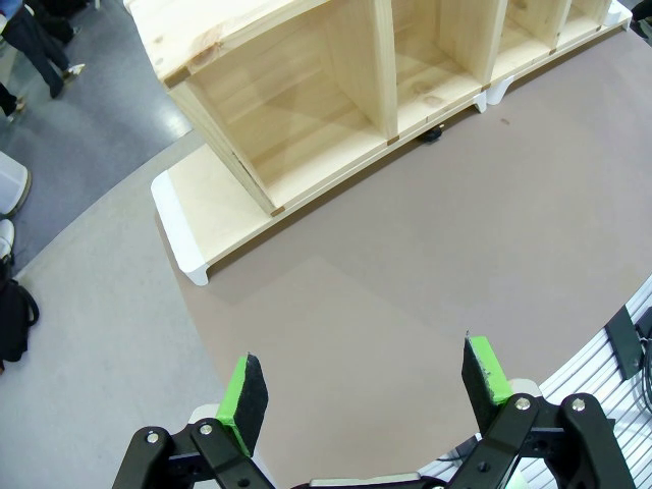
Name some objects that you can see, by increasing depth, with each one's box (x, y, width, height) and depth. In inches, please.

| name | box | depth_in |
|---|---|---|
| small black object | [605, 306, 38, 74] | 20.5 |
| wooden shelf unit | [128, 0, 503, 275] | 21.5 |
| small black object | [418, 124, 26, 20] | 21.8 |
| black backpack | [0, 255, 40, 114] | 53.0 |

